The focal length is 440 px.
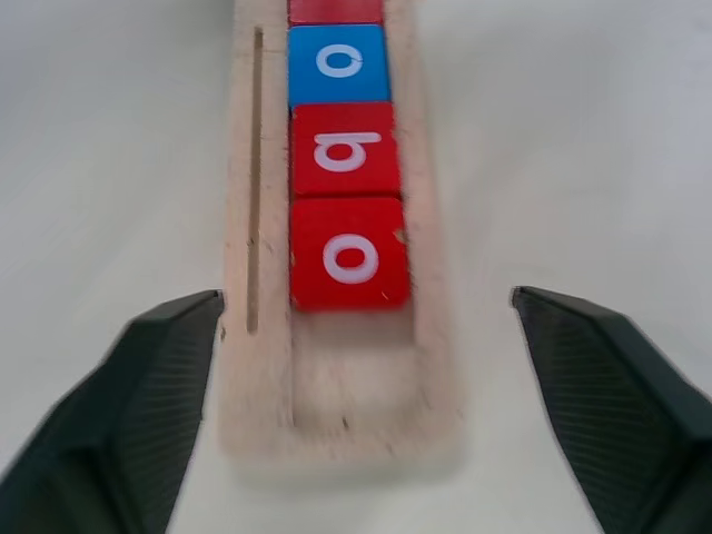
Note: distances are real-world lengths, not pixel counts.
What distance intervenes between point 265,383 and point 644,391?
0.081 meters

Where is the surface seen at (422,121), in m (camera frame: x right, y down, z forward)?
(0.023, -0.046, 0.139)

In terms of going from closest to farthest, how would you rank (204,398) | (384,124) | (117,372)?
(117,372)
(204,398)
(384,124)

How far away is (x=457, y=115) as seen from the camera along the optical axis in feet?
0.499

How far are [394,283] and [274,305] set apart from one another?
0.033 m

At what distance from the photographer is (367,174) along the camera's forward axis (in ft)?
0.405

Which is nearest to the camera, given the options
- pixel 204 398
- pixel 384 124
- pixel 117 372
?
pixel 117 372

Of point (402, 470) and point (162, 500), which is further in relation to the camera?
point (402, 470)

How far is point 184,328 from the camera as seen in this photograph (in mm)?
78

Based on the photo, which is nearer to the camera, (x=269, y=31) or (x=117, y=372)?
(x=117, y=372)

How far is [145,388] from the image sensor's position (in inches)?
2.45

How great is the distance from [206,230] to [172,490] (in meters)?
0.085

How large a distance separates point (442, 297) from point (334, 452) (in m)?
0.050

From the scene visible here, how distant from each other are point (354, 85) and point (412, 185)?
37 millimetres

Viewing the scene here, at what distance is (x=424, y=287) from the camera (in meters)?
0.121

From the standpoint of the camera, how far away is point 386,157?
12.6 cm

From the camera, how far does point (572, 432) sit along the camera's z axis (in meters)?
0.079

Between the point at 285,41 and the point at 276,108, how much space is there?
27 millimetres

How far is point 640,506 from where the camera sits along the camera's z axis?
0.064 m

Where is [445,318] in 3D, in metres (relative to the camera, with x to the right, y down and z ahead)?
(0.026, 0.014, 0.120)

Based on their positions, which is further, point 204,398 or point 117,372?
point 204,398

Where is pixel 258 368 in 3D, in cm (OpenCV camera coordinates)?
(-2.3, 2.6, 11.3)

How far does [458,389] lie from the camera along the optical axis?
0.390ft
